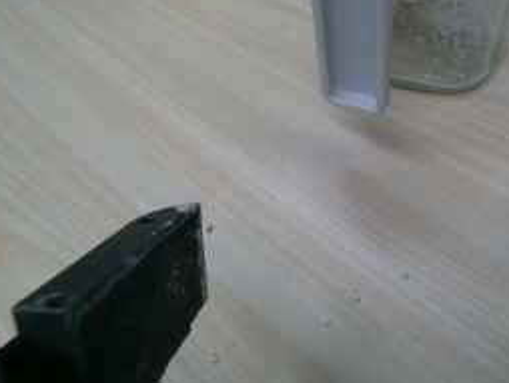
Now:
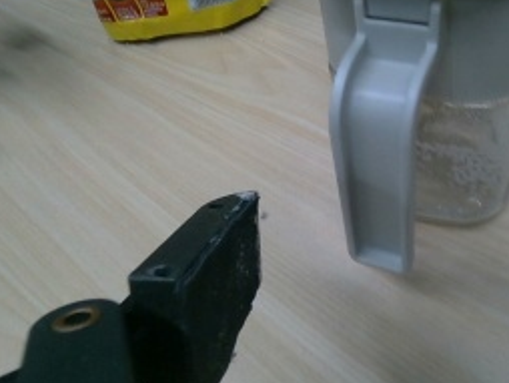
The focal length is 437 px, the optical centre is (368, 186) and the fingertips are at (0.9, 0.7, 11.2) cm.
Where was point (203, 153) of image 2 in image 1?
[178, 22]
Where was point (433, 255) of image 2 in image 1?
[410, 118]
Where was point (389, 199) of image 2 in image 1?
[366, 37]
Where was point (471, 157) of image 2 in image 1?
[458, 0]
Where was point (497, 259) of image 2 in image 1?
[479, 125]
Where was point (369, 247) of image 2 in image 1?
[343, 88]
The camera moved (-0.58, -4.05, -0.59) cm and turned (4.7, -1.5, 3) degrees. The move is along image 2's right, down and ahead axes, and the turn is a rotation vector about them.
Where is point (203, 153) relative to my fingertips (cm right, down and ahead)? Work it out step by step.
Match in image 1: (178, 22)
Lens distortion: small
With the camera's turn undone = (178, 22) rotated by (-4.7, 1.5, -3) degrees = (189, 73)
Disparity in y = 73 - 153 = -80 px
Pixels from centre = 73 - 186 = -113 px
Depth = (focal length * move down - pixels from centre * move ahead) / disparity = (437 * (-4.05) - (-113) * (-0.59)) / (-80) = (-1769.85 - 66.67) / (-80) = -1836.52 / (-80) = 23.0 cm
Right of the camera = (x - centre x) * depth / focal length = (203 - 368) * 23.0 / 437 = -8.7 cm
Down from the camera = (y - centre y) * depth / focal length = (153 - 186) * 23.0 / 437 = -1.7 cm
From the fingertips = (right, down, depth) - fingertips = (-8.7, -1.7, 23.0) - (0.9, 0.7, 11.2) = (-9.6, -2.4, 11.8) cm
Between the fingers? no
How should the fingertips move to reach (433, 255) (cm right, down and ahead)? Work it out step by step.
Match in image 1: (410, 118)
Lens distortion: small
With the camera's turn undone = (410, 118) rotated by (-4.7, 1.5, -3) degrees = (418, 152)
Disparity in y = 152 - 255 = -103 px
Pixels from centre = 152 - 186 = -34 px
Depth = (focal length * move down - pixels from centre * move ahead) / disparity = (437 * (-4.05) - (-34) * (-0.59)) / (-103) = (-1769.85 - 20.06) / (-103) = -1789.91 / (-103) = 17.4 cm
Right of the camera = (x - centre x) * depth / focal length = (433 - 368) * 17.4 / 437 = 2.6 cm
Down from the camera = (y - centre y) * depth / focal length = (255 - 186) * 17.4 / 437 = 2.7 cm
From the fingertips = (right, down, depth) - fingertips = (2.6, 2.7, 17.4) - (0.9, 0.7, 11.2) = (1.7, 2.0, 6.2) cm
Between the fingers? no
